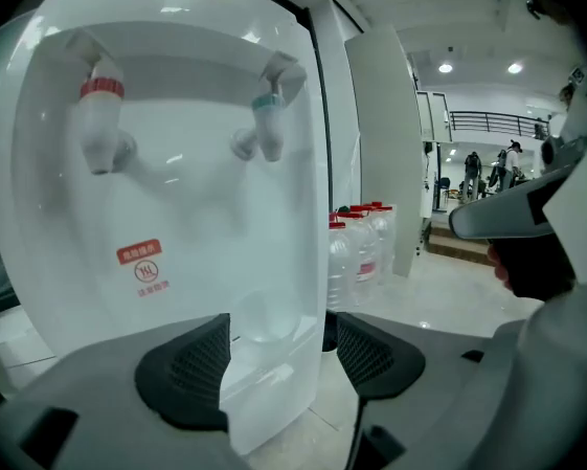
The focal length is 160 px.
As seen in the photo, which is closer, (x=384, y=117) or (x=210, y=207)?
(x=210, y=207)

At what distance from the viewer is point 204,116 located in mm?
102

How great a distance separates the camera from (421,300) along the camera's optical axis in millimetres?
742

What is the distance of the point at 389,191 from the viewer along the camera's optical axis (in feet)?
3.084

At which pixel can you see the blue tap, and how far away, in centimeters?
(266, 124), 9.8 centimeters

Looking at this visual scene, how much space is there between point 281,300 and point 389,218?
911 mm

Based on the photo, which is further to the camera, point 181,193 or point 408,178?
point 408,178

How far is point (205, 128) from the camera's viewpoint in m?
0.106

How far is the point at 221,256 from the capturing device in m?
0.138

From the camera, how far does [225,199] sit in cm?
13.3

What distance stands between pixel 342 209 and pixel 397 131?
2.202 feet

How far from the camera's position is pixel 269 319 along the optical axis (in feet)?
0.626

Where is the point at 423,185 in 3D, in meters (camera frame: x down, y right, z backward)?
(-0.301, 0.795, -0.803)

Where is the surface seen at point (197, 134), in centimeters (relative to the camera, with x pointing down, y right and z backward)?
(-8.2, -7.7, -10.3)

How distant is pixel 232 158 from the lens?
130 millimetres

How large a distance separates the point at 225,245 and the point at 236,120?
0.118 meters

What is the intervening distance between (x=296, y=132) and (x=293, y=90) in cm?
4.9

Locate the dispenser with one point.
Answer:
(158,202)

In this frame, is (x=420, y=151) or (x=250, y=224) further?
(x=420, y=151)
